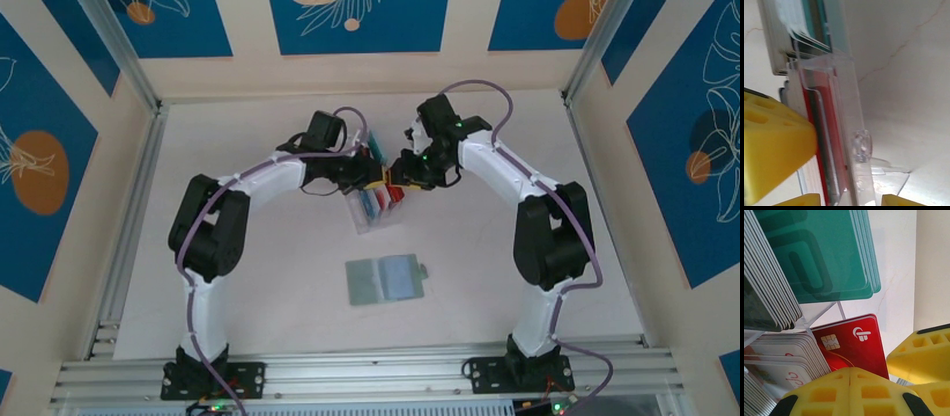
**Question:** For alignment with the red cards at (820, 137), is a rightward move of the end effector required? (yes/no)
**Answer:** no

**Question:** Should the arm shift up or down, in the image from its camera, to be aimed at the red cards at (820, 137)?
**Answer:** up

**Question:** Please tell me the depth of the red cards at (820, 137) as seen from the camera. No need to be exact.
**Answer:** 12 cm

